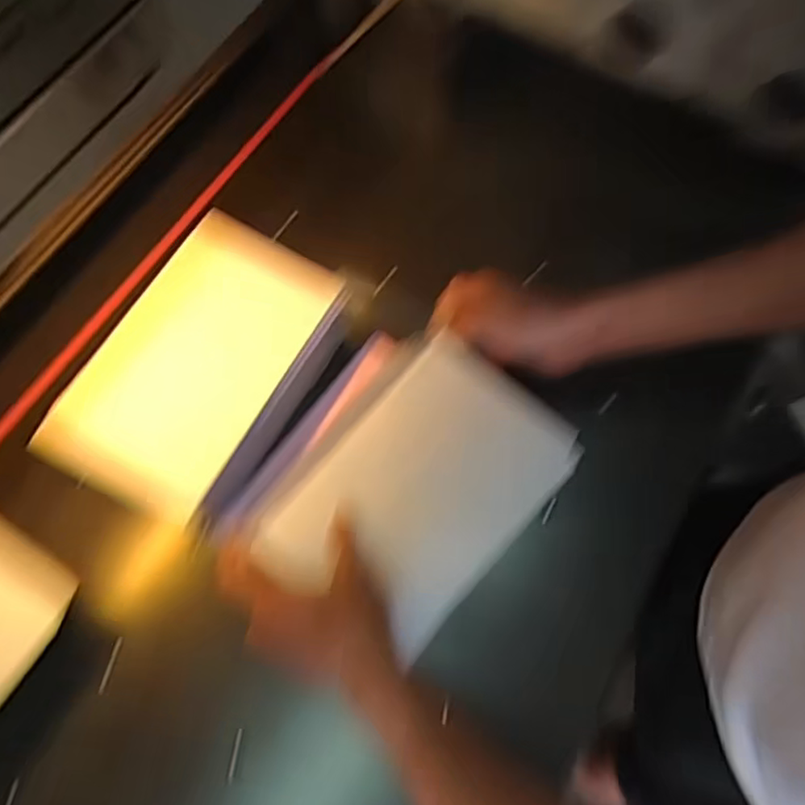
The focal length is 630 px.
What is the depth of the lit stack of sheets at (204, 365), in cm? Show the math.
Endpoints: (286, 248), (112, 494)
True size: about 25.7 cm
Size in the image = sqrt((286 - 112)^2 + (494 - 248)^2) = 301 px
Distance from the camera = focal length * true size / size in the image = 630 * 25.7 / 301 = 53.8 cm
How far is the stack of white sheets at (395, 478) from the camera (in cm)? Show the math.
Endpoints: (495, 367), (305, 589)
True size: about 21.9 cm
Size in the image = sqrt((495 - 305)^2 + (589 - 367)^2) = 292 px
Distance from the camera = focal length * true size / size in the image = 630 * 21.9 / 292 = 47.2 cm
